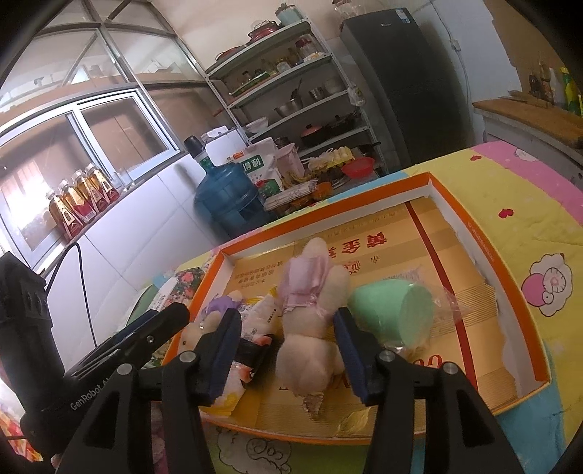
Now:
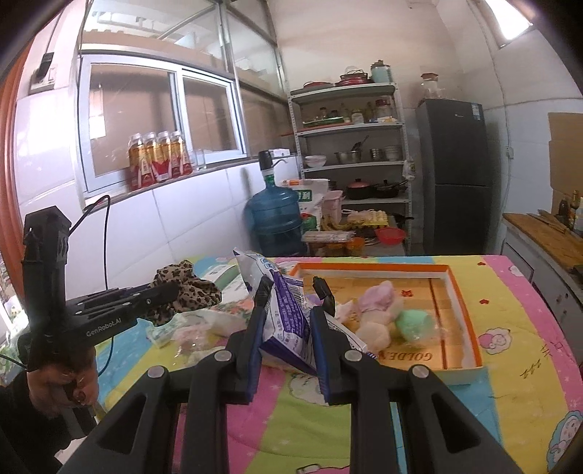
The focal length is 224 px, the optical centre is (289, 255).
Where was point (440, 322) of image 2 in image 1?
[445, 279]
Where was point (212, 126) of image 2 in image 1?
[134, 139]
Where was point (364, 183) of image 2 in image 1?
[316, 127]
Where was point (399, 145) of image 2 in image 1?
[337, 76]
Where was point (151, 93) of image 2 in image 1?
[60, 143]
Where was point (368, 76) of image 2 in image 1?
[277, 23]
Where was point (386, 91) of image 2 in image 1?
[301, 30]
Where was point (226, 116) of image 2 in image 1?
[145, 123]
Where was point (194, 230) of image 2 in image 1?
[145, 251]
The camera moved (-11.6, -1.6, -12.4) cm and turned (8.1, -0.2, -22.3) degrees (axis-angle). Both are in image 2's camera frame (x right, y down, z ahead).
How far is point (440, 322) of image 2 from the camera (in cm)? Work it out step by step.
In image 1: (445, 279)
Lens distortion: too large to triangulate
Depth ≈ 25.4 cm
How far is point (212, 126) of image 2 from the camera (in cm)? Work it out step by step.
In image 1: (134, 139)
Lens distortion: too large to triangulate
Depth ≈ 112.1 cm
